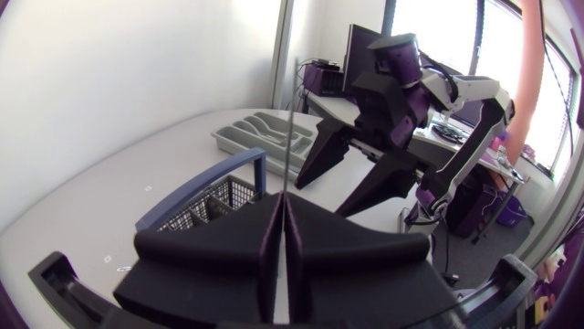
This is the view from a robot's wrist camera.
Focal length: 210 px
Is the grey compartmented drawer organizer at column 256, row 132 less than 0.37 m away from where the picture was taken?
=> No.
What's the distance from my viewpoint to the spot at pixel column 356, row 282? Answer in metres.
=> 0.036 m.
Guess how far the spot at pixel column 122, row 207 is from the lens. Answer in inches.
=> 15.1 in.
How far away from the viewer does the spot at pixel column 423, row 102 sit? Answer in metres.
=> 0.216 m.
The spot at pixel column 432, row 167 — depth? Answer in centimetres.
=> 16.0 cm.
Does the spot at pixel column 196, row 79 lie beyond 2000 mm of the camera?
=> No.
